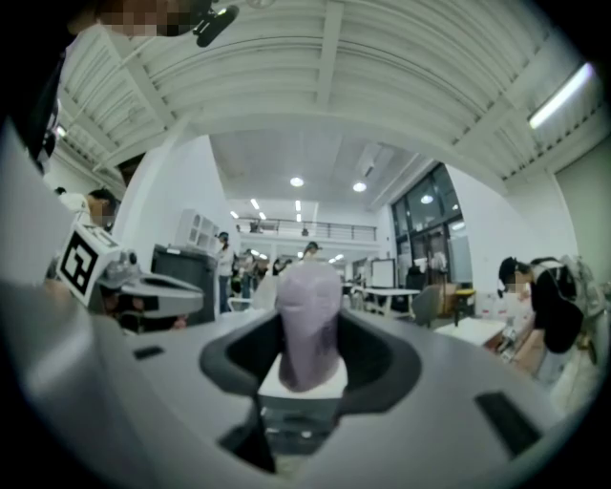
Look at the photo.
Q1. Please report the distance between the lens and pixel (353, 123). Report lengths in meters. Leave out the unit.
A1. 1.14

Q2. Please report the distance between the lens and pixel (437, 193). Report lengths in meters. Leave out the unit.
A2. 3.70

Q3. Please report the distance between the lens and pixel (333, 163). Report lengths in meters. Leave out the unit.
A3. 5.67

